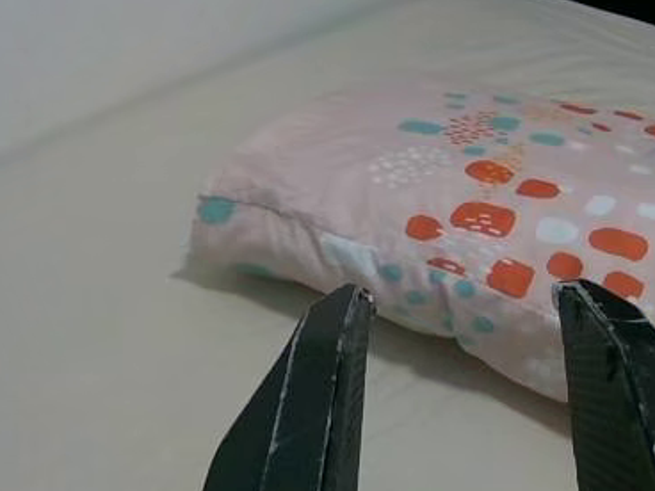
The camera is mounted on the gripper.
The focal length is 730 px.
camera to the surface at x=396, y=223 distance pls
about 516 millimeters
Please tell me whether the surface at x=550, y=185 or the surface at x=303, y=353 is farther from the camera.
the surface at x=550, y=185
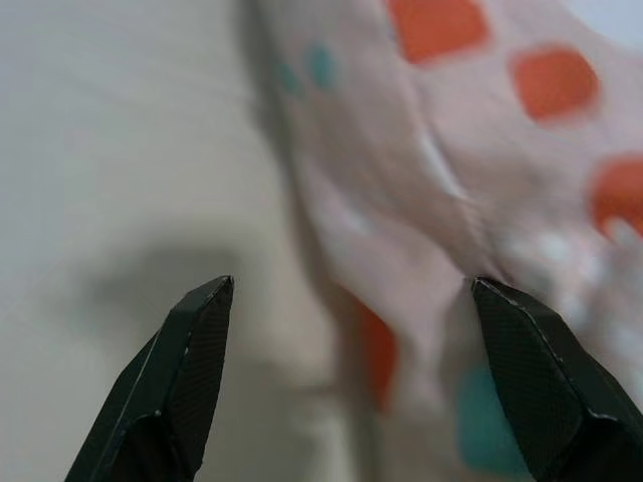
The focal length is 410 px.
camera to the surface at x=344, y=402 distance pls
about 160 millimeters
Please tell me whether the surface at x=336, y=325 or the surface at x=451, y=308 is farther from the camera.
the surface at x=336, y=325
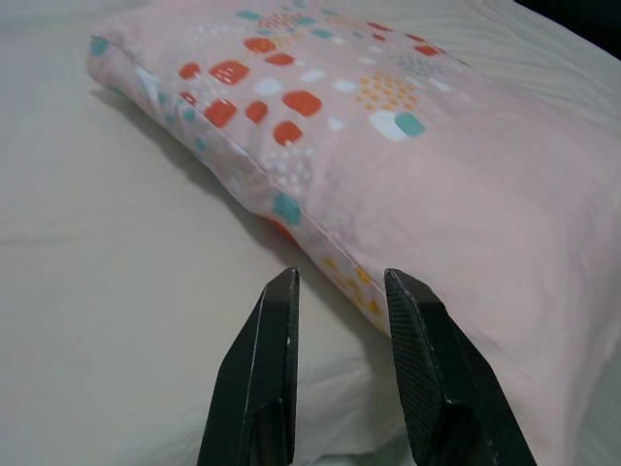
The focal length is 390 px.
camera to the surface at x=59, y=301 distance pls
about 353 millimeters
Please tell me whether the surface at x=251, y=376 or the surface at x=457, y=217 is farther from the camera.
the surface at x=457, y=217
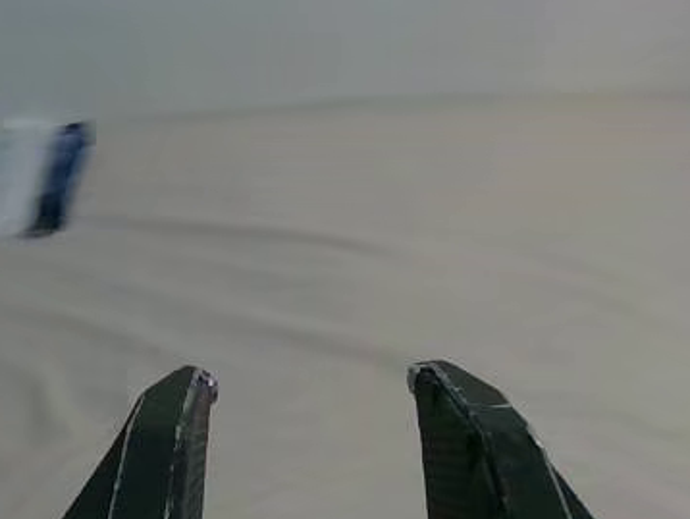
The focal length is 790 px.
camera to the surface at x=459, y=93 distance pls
about 978 millimeters
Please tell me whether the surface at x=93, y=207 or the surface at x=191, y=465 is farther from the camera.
the surface at x=93, y=207
